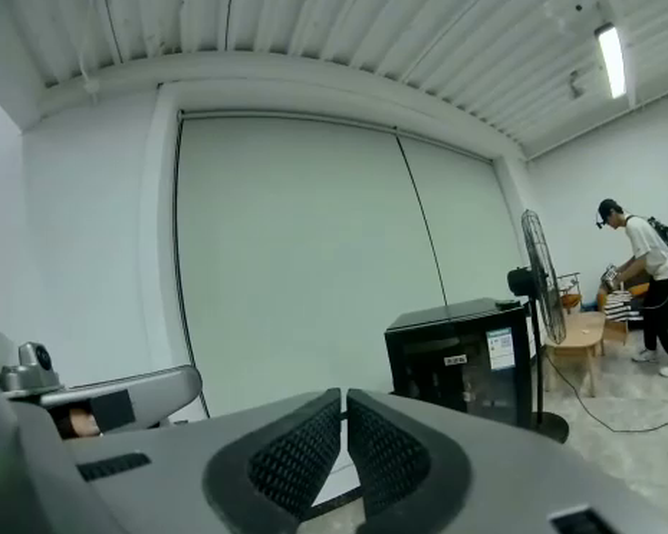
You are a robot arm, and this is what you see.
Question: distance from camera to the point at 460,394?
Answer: Close to 489 mm.

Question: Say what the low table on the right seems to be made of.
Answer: It seems to be made of light-coloured wood.

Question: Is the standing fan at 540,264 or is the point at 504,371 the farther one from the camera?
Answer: I'd go with the standing fan at 540,264.

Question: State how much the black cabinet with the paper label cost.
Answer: Can't tell from the photo.

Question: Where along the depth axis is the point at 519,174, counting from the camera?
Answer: The point at 519,174 sits about 2407 mm away.

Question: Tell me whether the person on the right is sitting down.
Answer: No, the person on the right is standing.

